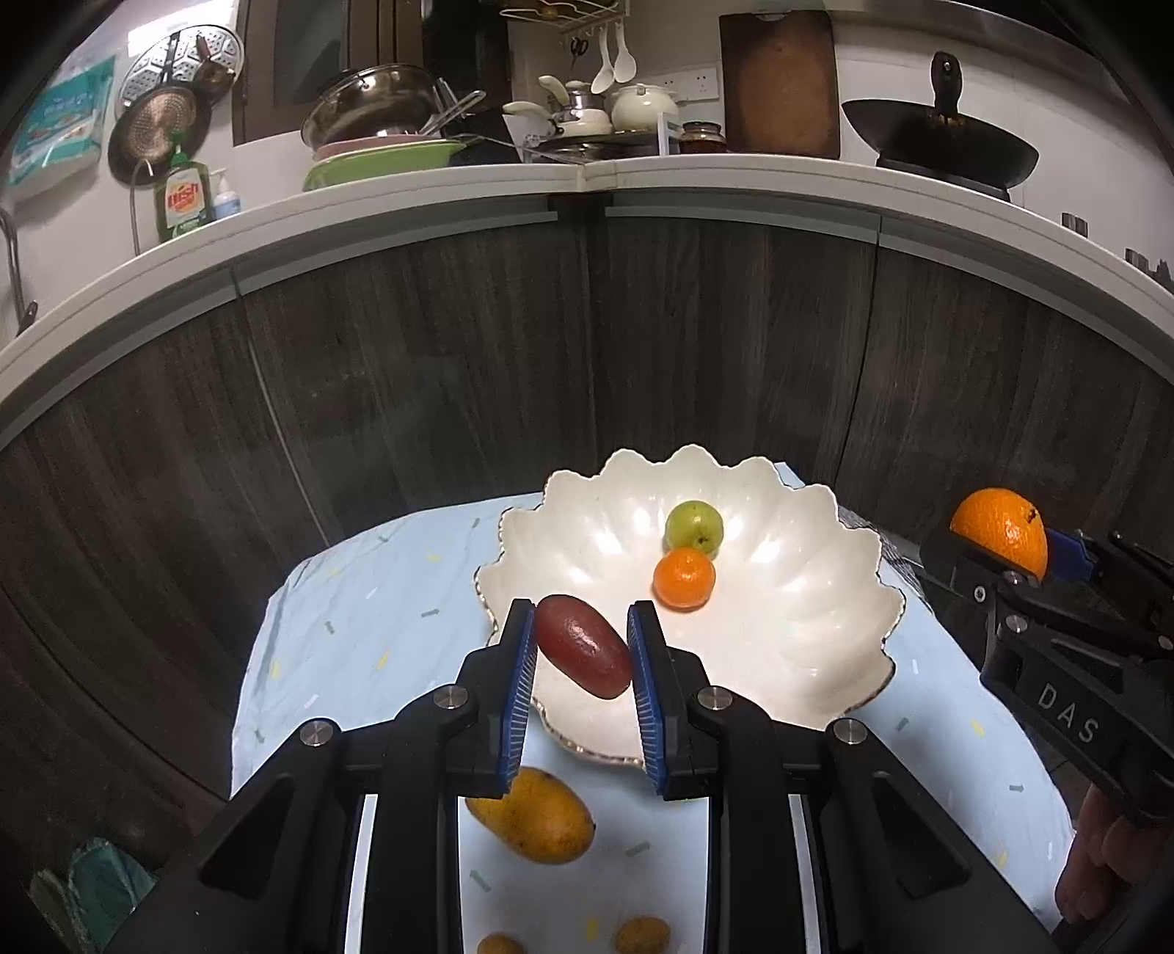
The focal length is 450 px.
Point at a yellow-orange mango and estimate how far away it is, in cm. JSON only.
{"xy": [533, 815], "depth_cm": 18.5}
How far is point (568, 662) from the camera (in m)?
0.10
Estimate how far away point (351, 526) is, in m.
0.47
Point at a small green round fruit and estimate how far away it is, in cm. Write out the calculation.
Location: (694, 525)
Edge pixels: (665, 523), (723, 532)
Apparent size = sqrt((723 - 665)**2 + (532 - 523)**2) = 59 px
Actual size ~ 4.7 cm
Distance = focal length * actual size / apparent size = 450 * 4.7 / 59 = 35.8 cm
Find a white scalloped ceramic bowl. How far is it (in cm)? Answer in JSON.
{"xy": [808, 624], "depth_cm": 29.2}
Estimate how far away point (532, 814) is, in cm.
18.6
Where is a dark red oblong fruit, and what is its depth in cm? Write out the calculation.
Location: (584, 646)
Edge pixels: (559, 669), (607, 621)
Apparent size = sqrt((607 - 559)**2 + (669 - 621)**2) = 68 px
Actual size ~ 1.7 cm
Distance = focal length * actual size / apparent size = 450 * 1.7 / 68 = 11.2 cm
